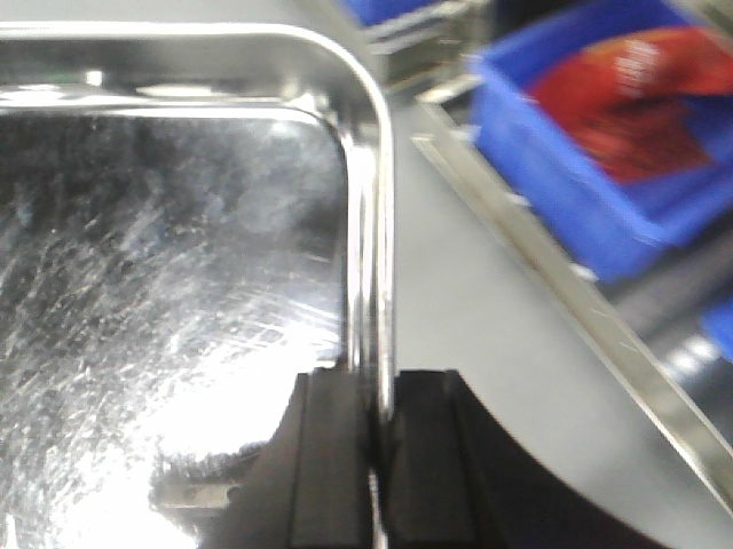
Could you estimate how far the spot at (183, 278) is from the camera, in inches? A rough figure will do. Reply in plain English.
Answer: The distance from the camera to the spot at (183, 278) is 5 inches.
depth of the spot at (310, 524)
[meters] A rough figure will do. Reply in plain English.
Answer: Measured from the camera, the spot at (310, 524) is 0.07 meters away.
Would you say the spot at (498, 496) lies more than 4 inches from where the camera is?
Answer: No.
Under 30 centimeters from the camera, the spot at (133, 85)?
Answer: Yes.
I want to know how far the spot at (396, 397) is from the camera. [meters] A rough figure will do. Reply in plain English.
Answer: The spot at (396, 397) is at a depth of 0.10 meters.
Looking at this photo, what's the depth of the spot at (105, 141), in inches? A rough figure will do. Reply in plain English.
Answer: Measured from the camera, the spot at (105, 141) is 6 inches away.
